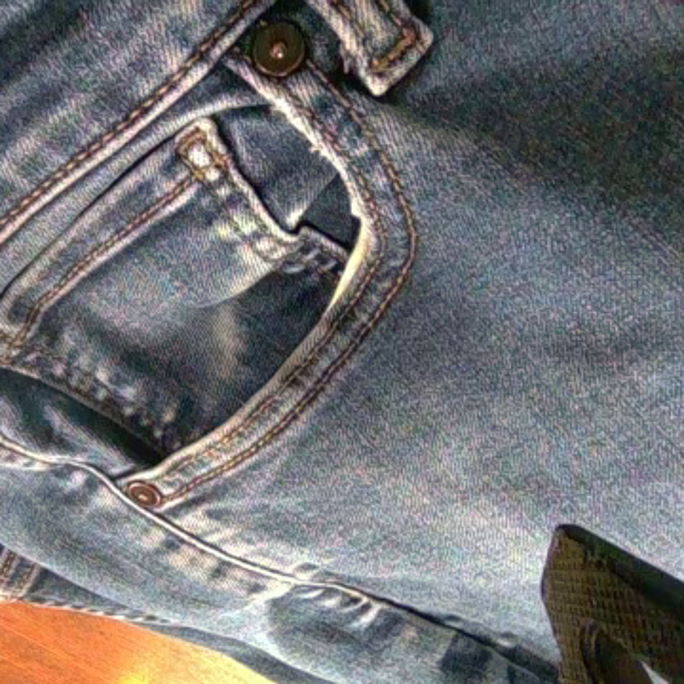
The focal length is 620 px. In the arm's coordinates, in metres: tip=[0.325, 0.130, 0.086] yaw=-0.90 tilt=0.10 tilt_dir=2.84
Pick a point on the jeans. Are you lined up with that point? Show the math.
Jeans: pixel (208, 329)
Where the gripper would land: (276, 293)
Offset right in the picture ≈ -0.021 m
Offset up in the picture ≈ -0.014 m
Picture right, in the arm's axes = (cos(yaw), sin(yaw)) = (cos(-0.90), sin(-0.90)) = (0.622, -0.783)
Picture up, in the arm's axes = (-sin(yaw), cos(yaw)) = (0.783, 0.622)
Move = offset right × picture right + offset up × picture up = -0.021 × (0.622, -0.783) + (-0.014) × (0.783, 0.622) = (-0.024, 0.008) m
Target = tip + move = (0.325, 0.130) + (-0.024, 0.008) = (0.301, 0.138) m
Length of the move = √((-0.024)² + 0.008²) = 0.025 m
Lined up (within 0.02 m)? 0.025 ≥ 0.02, so no
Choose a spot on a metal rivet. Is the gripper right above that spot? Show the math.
Metal rivet: pixel (280, 50)
Where the gripper would land: (276, 293)
Offset right in the picture ≈ 0.000 m
Offset up in the picture ≈ 0.065 m
Picture right, in the arm's axes = (cos(yaw), sin(yaw)) = (cos(-0.90), sin(-0.90)) = (0.622, -0.783)
Picture up, in the arm's axes = (-sin(yaw), cos(yaw)) = (0.783, 0.622)
Move = offset right × picture right + offset up × picture up = 0.000 × (0.622, -0.783) + 0.065 × (0.783, 0.622) = (0.051, 0.040) m
Target = tip + move = (0.325, 0.130) + (0.051, 0.040) = (0.376, 0.170) m
Length of the move = √(0.051² + 0.040²) = 0.065 m
Lined up (within 0.02 m)? 0.065 ≥ 0.02, so no
